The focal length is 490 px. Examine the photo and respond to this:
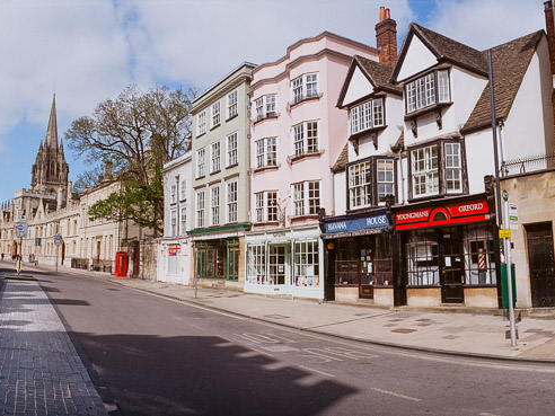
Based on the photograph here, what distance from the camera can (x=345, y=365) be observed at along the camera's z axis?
30.8ft

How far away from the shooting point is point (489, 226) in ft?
52.8

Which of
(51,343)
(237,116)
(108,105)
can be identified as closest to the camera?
(51,343)

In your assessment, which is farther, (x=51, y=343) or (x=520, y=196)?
(x=520, y=196)

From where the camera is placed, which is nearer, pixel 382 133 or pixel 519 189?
pixel 519 189

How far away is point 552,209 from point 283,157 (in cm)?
1424

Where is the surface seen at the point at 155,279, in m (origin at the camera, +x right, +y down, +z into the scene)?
(-9.86, 5.75, 40.16)

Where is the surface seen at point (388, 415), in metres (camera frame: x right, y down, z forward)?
(1.40, 2.60, 6.04)

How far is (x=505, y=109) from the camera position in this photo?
52.0ft

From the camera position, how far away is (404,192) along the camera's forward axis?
62.1ft

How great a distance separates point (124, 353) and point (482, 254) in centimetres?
1204

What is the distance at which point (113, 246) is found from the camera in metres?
55.8

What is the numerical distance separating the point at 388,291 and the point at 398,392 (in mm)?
12048

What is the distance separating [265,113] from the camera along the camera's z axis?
2688 centimetres

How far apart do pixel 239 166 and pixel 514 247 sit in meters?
17.3

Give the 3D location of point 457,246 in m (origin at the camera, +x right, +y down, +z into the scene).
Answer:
(6.40, 1.36, 17.01)

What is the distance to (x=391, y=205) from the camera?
1895 centimetres

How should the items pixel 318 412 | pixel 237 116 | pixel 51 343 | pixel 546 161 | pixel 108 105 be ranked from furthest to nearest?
pixel 108 105
pixel 237 116
pixel 546 161
pixel 51 343
pixel 318 412

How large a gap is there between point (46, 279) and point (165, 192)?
10.7 meters

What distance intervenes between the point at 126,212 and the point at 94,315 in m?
27.8

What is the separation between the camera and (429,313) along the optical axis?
17.0 meters

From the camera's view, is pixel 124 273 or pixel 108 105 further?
pixel 124 273

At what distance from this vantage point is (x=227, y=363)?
917cm
